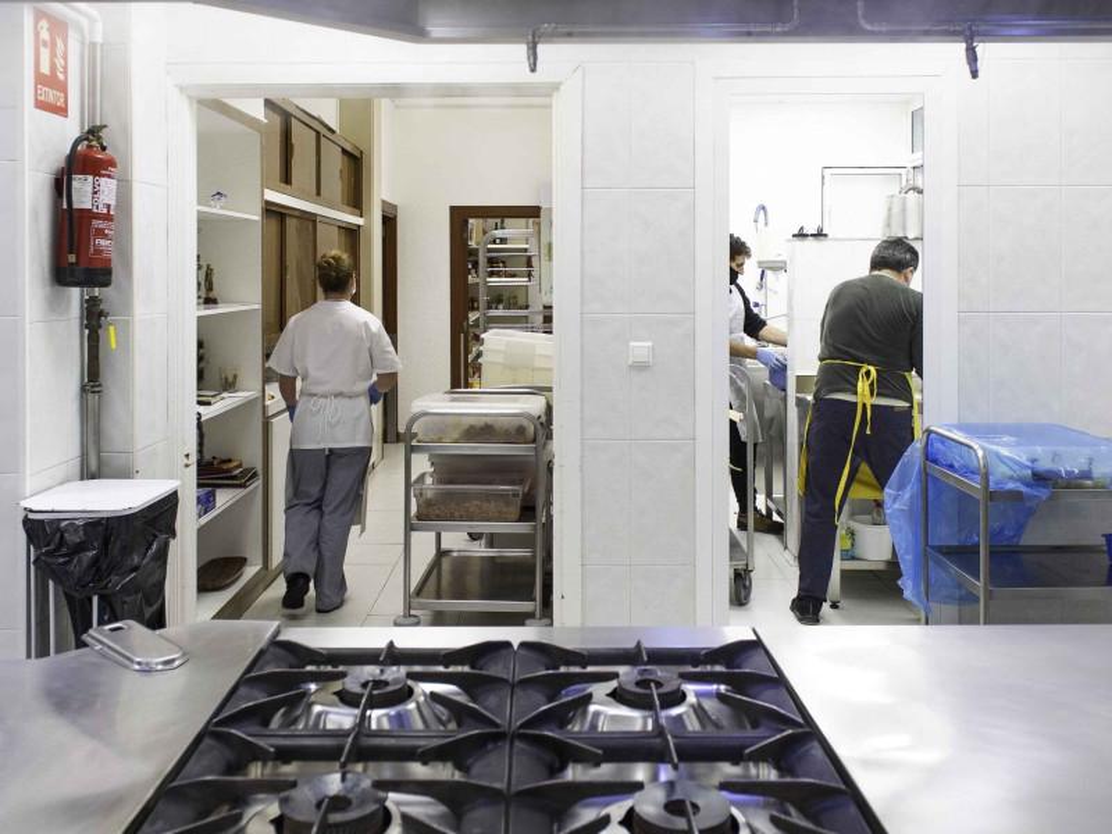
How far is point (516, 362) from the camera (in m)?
5.367
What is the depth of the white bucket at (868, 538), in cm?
494.1
